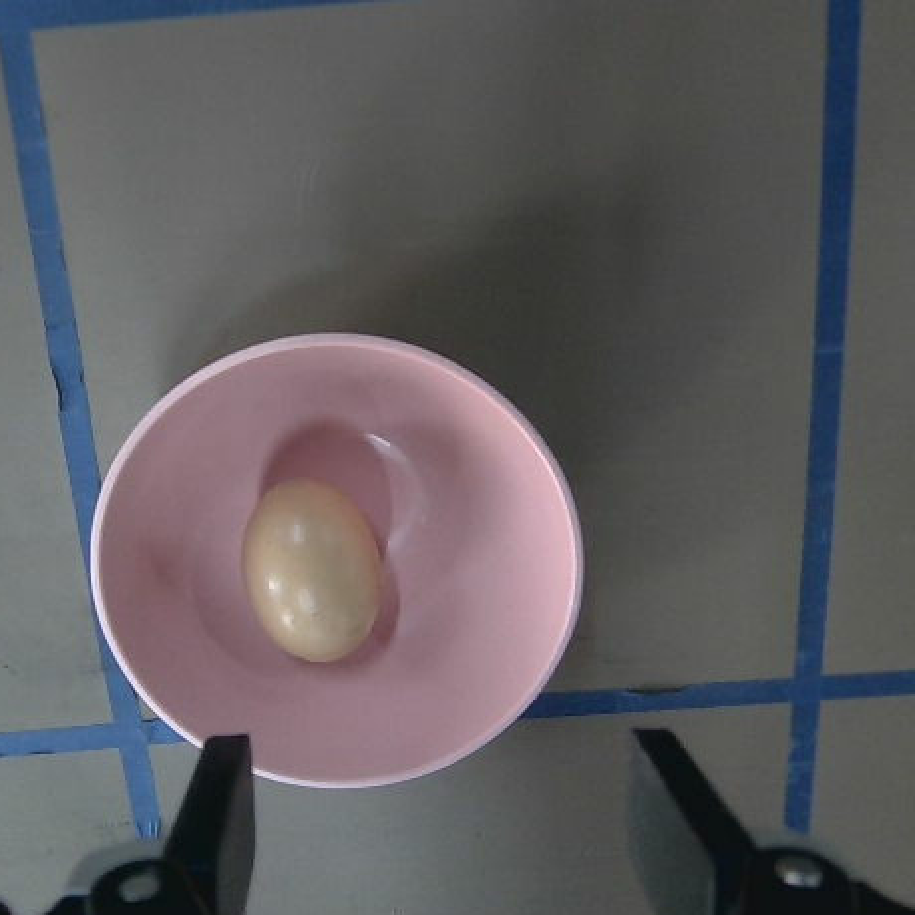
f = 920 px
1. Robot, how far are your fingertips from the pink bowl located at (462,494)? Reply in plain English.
From the end effector fingertips to the pink bowl it is 13.8 centimetres.
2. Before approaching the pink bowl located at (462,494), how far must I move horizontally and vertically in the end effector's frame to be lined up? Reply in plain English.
In gripper coordinates, pointing the fingers straight at the pink bowl located at (462,494) calls for a shift of 1.9 centimetres right and 2.9 centimetres up.
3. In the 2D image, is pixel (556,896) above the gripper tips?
No.
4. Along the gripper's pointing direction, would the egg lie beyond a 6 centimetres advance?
yes
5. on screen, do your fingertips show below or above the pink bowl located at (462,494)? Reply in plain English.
In the image, the fingertips are below the pink bowl located at (462,494).
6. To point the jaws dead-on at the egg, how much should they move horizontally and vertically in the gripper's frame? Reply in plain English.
Getting the TCP in line with the egg takes 2.8 centimetres left and 1.3 centimetres up.
